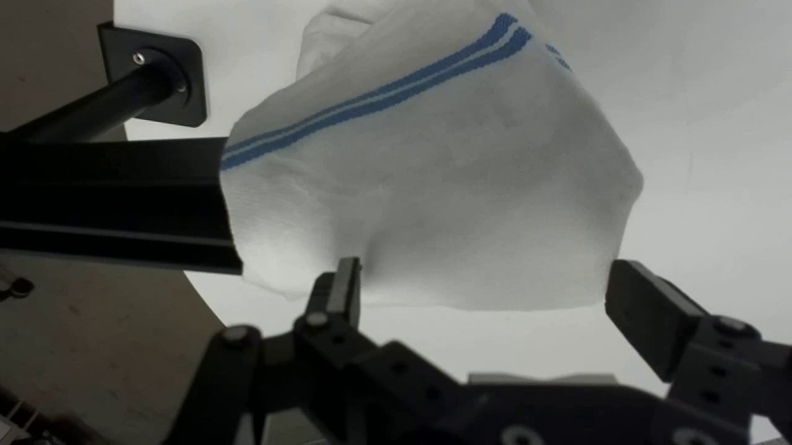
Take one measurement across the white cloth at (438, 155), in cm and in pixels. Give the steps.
Actual span ≈ 15.8 cm
Opposite edges: (223, 155), (628, 155)
Span in pixels = 628 − 223 = 405 px
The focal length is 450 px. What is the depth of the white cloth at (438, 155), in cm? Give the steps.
Depth = focal length × actual span / span in pixels = 450 × 15.8 / 405 = 17.6 cm
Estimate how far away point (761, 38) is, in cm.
33.4
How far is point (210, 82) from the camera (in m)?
0.401
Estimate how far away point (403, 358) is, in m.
0.094
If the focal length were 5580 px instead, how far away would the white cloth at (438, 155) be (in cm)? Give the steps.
Depth = focal length × actual span / span in pixels = 5580 × 15.8 / 405 = 217.7 cm
